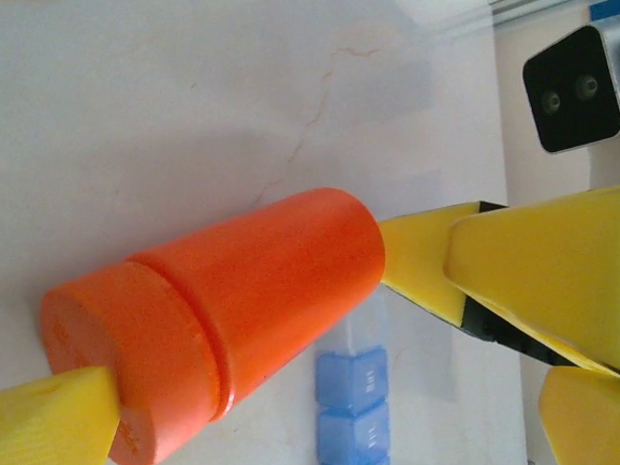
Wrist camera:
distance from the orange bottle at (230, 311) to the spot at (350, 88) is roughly 20 centimetres
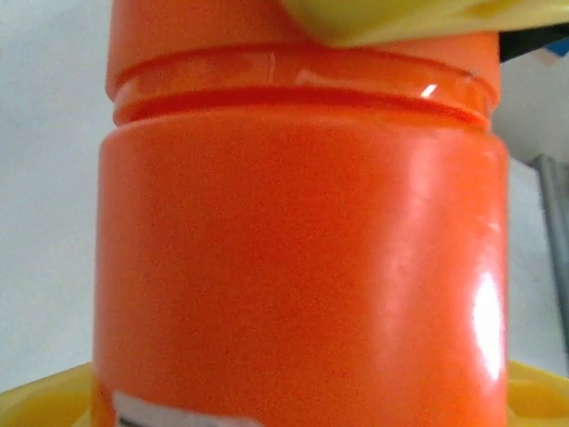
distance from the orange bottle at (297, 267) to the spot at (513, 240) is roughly 51 centimetres
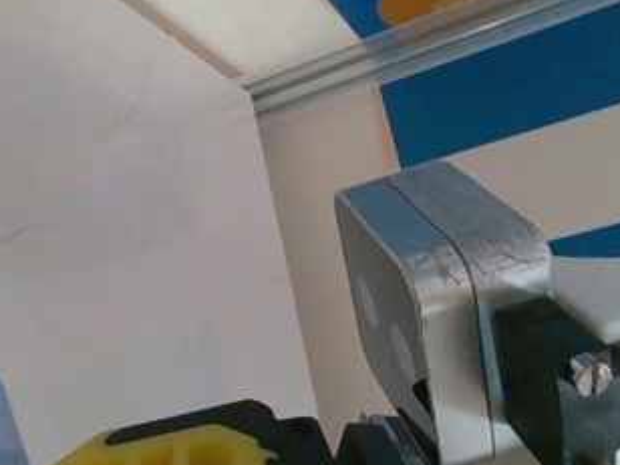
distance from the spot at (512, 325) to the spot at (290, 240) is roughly 75 centimetres
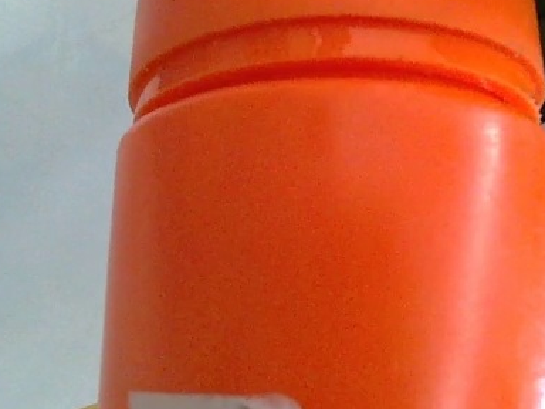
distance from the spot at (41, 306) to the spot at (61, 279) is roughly 2 centimetres
